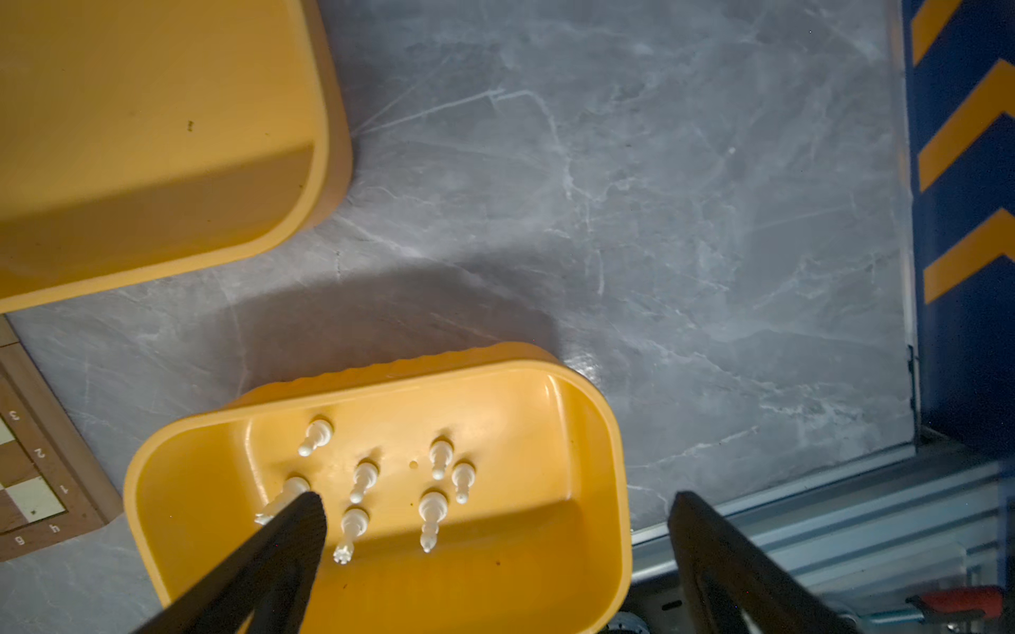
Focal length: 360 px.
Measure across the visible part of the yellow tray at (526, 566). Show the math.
Real span ~ 24.3 cm
Opposite edges: (125, 488), (625, 488)
Apparent span = 625 - 125 = 500 px
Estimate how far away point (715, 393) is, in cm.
24.3
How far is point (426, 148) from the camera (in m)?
0.205
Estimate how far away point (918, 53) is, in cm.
20.4
